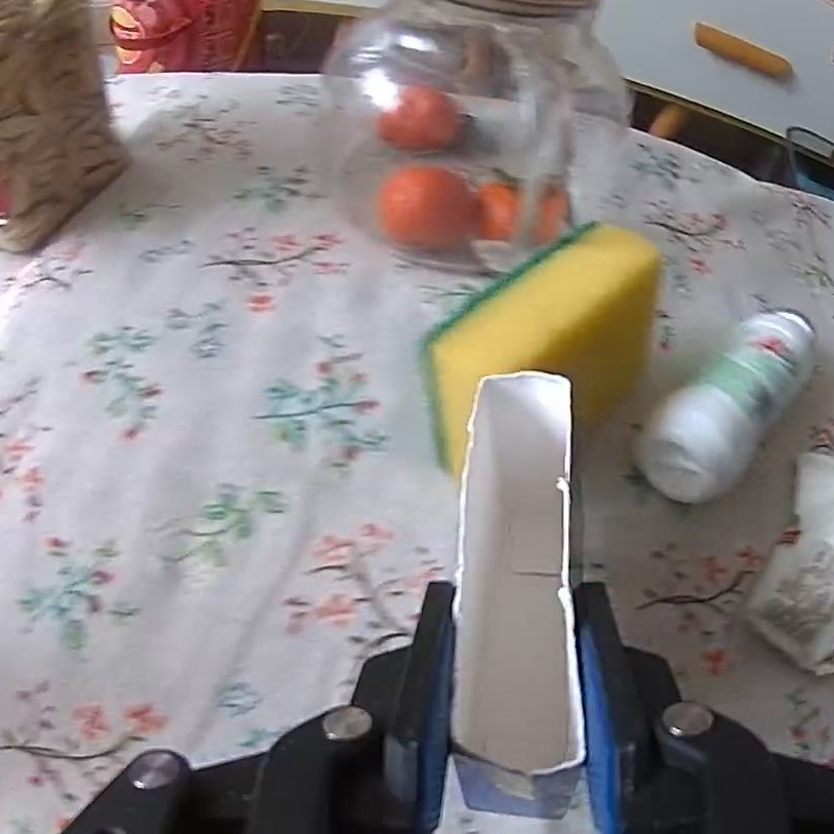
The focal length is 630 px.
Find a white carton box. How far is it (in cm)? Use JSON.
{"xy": [516, 700], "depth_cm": 9.5}
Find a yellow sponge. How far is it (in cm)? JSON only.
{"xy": [579, 307], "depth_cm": 17.7}
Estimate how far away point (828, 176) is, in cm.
75.3
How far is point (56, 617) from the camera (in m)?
0.15
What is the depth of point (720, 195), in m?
0.34
